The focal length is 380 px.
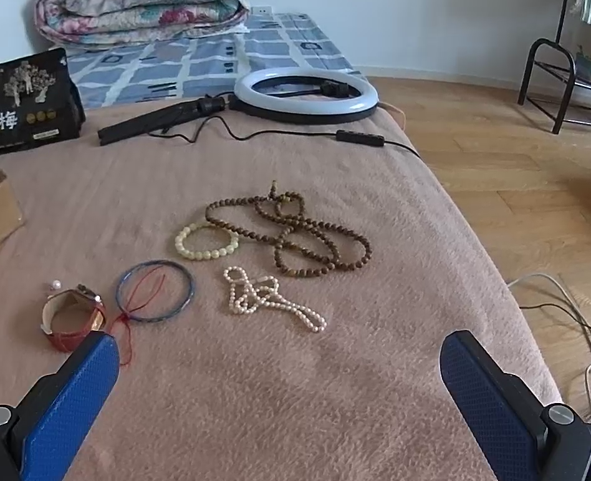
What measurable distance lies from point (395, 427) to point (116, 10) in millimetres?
1291

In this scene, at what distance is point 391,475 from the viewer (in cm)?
21.2

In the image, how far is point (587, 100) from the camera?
5.547 ft

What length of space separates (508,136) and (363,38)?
794mm

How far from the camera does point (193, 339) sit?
286 mm

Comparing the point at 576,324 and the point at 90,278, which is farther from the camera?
the point at 576,324

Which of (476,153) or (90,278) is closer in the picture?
(90,278)

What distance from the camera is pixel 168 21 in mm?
1024

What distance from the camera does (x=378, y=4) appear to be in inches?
58.14

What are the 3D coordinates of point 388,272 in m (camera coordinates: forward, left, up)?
(0.345, -0.085, -0.029)

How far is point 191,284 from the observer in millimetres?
323

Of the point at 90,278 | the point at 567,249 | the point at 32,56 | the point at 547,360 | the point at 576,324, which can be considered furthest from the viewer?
the point at 567,249

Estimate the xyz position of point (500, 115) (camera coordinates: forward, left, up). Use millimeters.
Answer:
(1475, -920, 542)

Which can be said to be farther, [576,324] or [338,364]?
[576,324]

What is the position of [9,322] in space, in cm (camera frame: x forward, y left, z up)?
(27.4, 25.9, -7.9)

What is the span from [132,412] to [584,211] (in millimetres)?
1299

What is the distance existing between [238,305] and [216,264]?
54mm

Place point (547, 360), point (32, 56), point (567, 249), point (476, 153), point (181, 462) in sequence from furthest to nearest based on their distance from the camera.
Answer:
point (476, 153), point (567, 249), point (547, 360), point (32, 56), point (181, 462)

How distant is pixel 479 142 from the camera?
49.78 inches

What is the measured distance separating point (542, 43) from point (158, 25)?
63.77 inches

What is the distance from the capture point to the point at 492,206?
3.201ft

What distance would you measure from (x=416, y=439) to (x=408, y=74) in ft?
6.05

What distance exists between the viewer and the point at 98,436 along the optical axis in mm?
217
